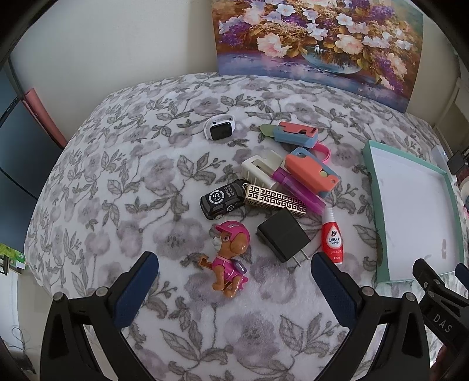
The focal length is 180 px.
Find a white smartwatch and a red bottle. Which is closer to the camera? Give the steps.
White smartwatch: at (219, 129), depth ~ 28.5 cm
Red bottle: at (332, 239), depth ~ 19.0 cm
Depths: 19.0 < 28.5
Answer: red bottle
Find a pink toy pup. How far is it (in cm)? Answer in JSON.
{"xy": [230, 259], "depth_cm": 19.1}
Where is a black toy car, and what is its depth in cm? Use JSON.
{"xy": [224, 199], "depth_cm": 22.0}
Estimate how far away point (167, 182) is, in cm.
27.2
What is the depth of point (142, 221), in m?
0.246
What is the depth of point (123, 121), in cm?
38.5
